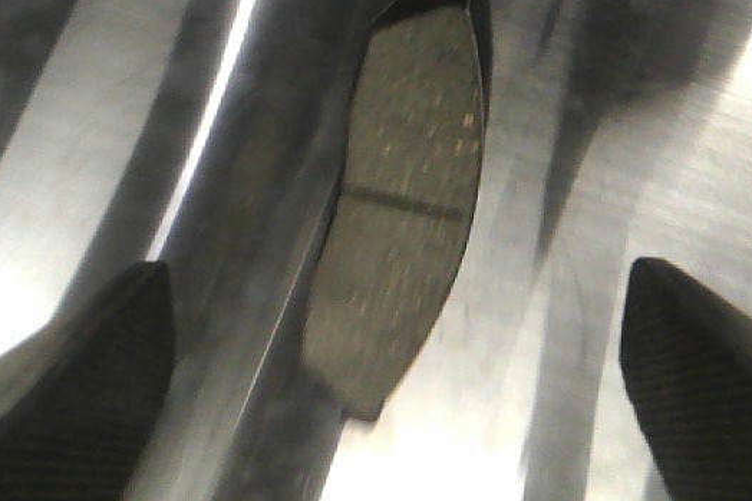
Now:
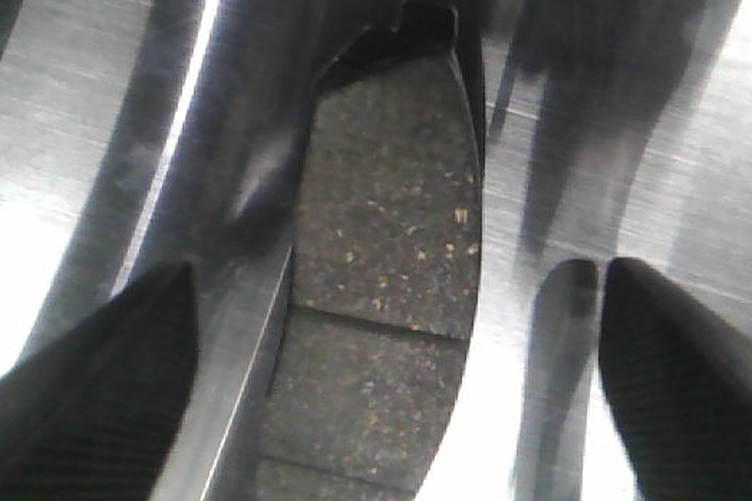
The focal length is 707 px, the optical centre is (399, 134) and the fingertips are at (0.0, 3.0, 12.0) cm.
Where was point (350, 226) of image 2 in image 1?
[388, 128]
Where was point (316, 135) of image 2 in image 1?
[367, 60]
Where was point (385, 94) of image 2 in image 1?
[418, 31]
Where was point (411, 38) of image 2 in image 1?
out of view
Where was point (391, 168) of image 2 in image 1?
[420, 85]
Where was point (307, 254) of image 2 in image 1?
[355, 150]
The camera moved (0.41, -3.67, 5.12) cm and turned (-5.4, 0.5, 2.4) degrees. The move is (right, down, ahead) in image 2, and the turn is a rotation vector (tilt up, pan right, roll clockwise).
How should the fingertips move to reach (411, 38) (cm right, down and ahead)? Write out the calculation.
In image 1: out of view, so can't triangulate
Depth by eye ≈ 12.8 cm
Right of the camera = (x − centre x) × depth / focal length = (411 − 399) × 12.8 / 707 = 0.2 cm
Down from the camera = (y − centre y) × depth / focal length = (38 − 134) × 12.8 / 707 = -1.7 cm
From the fingertips = (right, down, depth) − fingertips = (0.2, -1.7, 12.8) − (0.0, 3.0, 12.0) = (0.2, -4.7, 0.8) cm
Between the fingers? no
